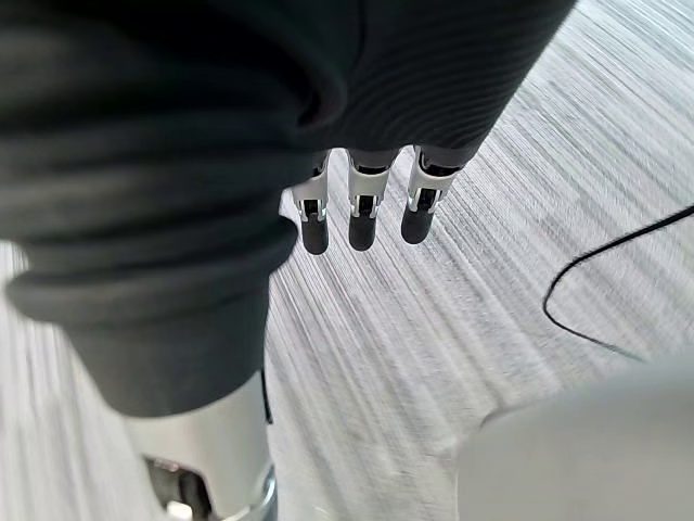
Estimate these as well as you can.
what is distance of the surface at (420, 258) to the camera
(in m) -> 0.635m.
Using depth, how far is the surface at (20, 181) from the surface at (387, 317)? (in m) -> 0.610m.
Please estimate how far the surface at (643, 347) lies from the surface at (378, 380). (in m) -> 0.417m.
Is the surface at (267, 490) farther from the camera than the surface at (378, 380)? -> Nope.
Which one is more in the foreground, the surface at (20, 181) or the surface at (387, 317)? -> The surface at (20, 181).
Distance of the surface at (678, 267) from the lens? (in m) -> 0.510m.
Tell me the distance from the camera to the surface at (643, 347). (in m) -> 0.499m.
